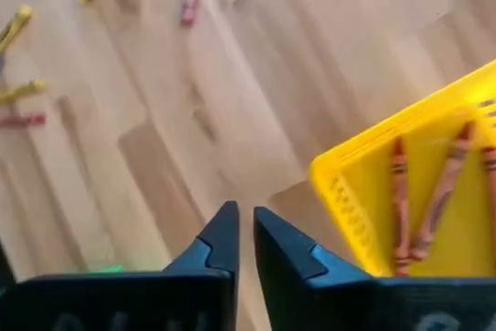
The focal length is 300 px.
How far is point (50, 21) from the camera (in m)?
0.28
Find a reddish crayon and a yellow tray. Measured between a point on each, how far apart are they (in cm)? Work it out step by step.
Reddish crayon: at (460, 147), depth ≈ 18.0 cm
Yellow tray: at (350, 170), depth ≈ 20.5 cm
Offset across the image ≈ 5.9 cm
Depth offset = 20.5 - 18.0 = 2.5 cm
Distance = √(offset across the image² + depth offset²) = √(5.9² + 2.5²) = 6.4 cm
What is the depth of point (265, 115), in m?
0.22
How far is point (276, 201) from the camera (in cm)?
22.6
